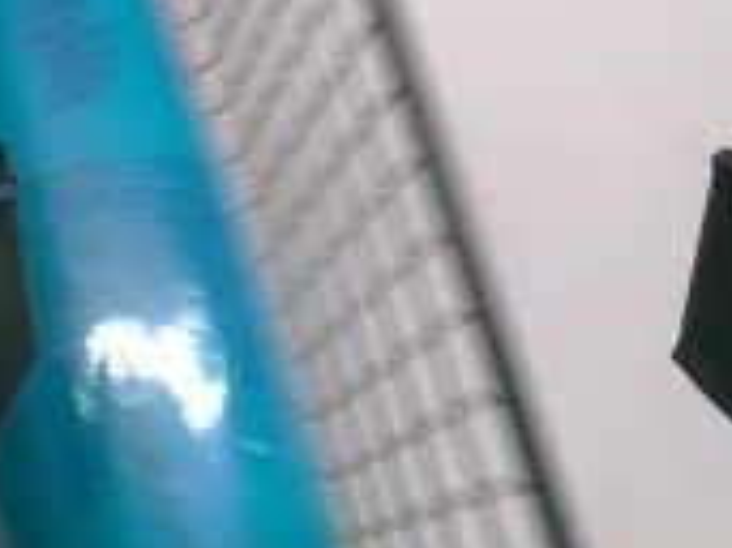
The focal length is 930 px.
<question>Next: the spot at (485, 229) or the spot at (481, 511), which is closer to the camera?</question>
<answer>the spot at (481, 511)</answer>
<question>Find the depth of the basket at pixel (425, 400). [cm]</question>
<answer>21.9 centimeters</answer>
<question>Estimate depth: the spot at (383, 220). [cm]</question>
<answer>23.4 centimeters</answer>
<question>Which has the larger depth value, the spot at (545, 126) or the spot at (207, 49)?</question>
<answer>the spot at (545, 126)</answer>
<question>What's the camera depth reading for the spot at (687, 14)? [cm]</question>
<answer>31.9 centimeters</answer>
